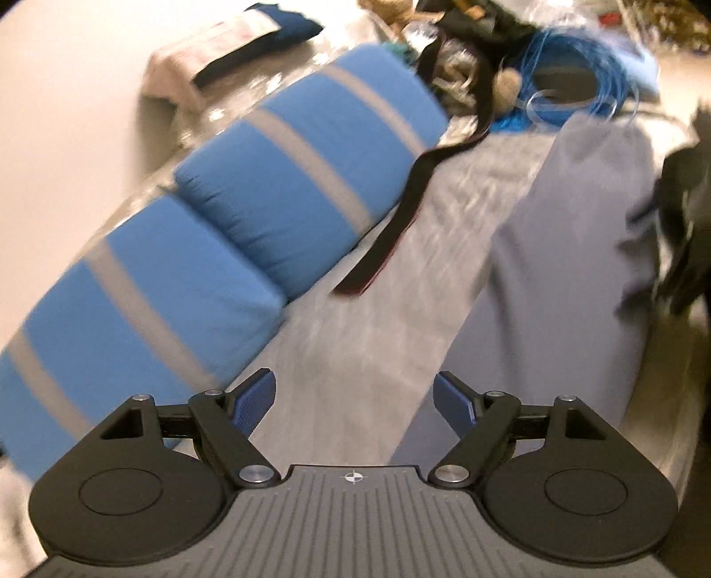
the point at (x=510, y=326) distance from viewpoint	11.3 inches
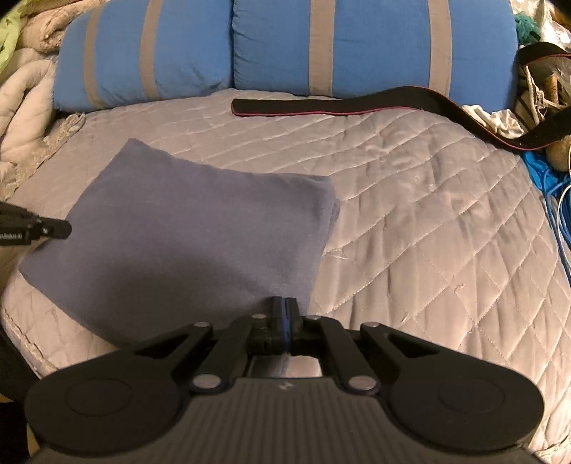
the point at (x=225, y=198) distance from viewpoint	7.8 inches
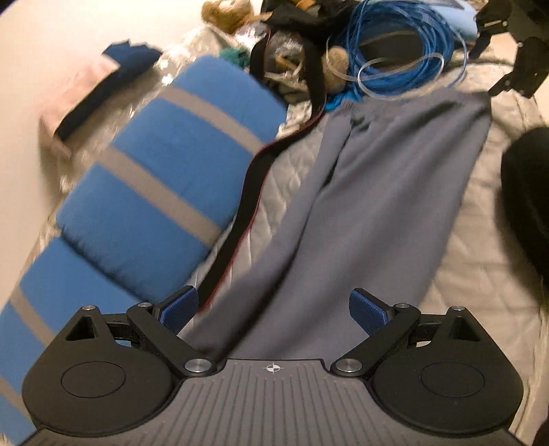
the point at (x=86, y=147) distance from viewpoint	19.2 inches
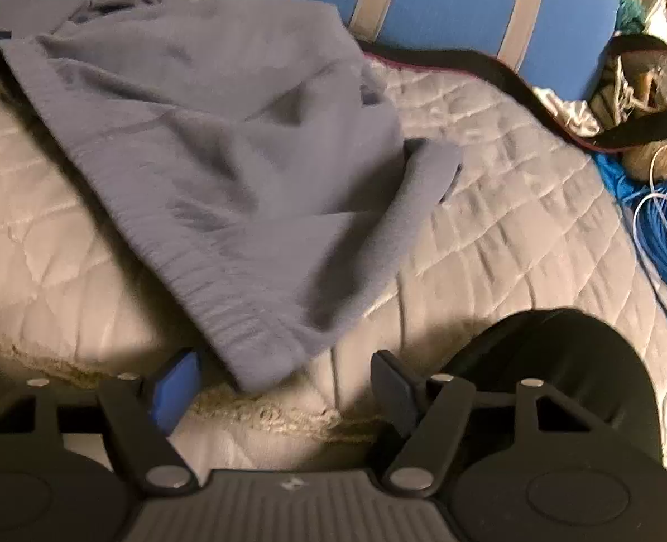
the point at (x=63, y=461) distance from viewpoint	2.0 inches
